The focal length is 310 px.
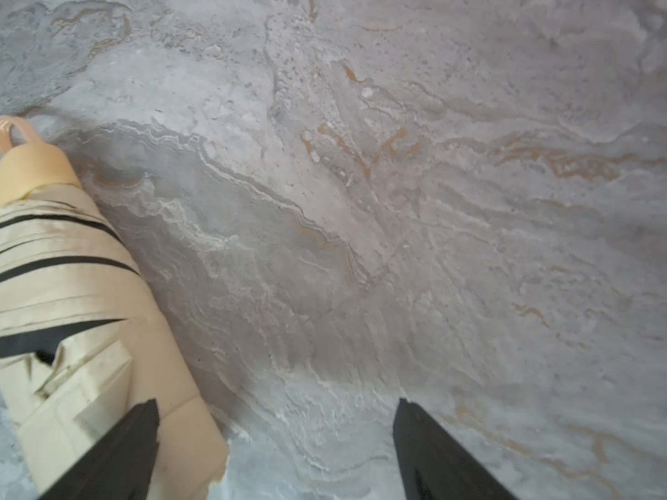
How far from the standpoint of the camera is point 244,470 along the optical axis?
0.13 metres

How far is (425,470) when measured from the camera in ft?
0.28

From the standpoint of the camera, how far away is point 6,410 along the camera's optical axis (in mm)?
122

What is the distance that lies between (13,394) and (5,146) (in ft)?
0.41

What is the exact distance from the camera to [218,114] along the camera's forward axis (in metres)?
0.15

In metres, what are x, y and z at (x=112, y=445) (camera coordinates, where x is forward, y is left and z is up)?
(0.066, 0.053, -0.044)

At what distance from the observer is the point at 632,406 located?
0.481 ft

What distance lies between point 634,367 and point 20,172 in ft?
0.87

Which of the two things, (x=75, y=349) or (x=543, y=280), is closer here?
(x=75, y=349)

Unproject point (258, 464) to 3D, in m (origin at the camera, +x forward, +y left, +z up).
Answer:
(0.130, 0.033, -0.086)

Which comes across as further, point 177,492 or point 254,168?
point 254,168

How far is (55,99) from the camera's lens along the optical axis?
147 millimetres

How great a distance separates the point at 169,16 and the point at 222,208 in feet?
0.37

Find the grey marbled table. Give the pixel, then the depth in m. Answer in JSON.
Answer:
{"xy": [427, 210], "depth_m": 0.153}

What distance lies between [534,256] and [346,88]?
0.373 ft

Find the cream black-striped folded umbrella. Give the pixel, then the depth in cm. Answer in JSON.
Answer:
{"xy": [71, 306], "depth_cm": 9.6}

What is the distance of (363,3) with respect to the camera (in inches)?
6.64

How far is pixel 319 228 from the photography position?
0.15m
